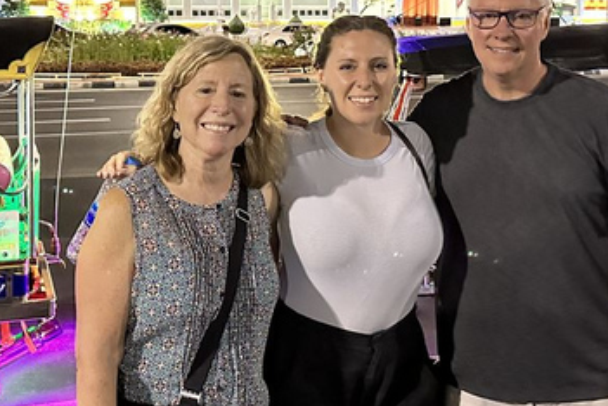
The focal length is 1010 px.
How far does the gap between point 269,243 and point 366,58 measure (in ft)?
1.80

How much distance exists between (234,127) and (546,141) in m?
0.81

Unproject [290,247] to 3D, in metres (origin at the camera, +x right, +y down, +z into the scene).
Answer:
(-0.03, 0.11, 2.56)

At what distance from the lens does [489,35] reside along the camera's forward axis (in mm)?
2606

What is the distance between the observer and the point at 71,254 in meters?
2.92

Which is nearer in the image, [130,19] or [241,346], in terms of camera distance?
[241,346]

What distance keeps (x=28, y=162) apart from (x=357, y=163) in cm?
281

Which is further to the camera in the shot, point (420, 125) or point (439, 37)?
point (439, 37)

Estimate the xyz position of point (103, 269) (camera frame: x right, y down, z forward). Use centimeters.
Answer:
(-44, 15, 224)

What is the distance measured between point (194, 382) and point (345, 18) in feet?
3.36

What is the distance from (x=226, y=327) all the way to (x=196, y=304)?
10 centimetres

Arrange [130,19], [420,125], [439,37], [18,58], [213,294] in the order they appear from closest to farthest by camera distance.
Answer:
[213,294] → [420,125] → [18,58] → [439,37] → [130,19]

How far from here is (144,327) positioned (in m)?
2.29

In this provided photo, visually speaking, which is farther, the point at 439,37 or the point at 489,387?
the point at 439,37

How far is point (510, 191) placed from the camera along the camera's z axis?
2584 millimetres

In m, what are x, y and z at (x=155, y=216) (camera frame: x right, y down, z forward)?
(-0.34, 0.03, 2.29)

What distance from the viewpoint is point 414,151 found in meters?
2.68

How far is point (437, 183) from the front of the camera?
107 inches

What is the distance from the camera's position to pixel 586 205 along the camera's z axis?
8.37ft

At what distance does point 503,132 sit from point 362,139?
1.20ft

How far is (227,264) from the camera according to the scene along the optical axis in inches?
92.8

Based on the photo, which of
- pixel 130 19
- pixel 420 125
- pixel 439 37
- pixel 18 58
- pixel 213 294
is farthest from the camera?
pixel 130 19

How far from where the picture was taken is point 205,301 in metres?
2.32
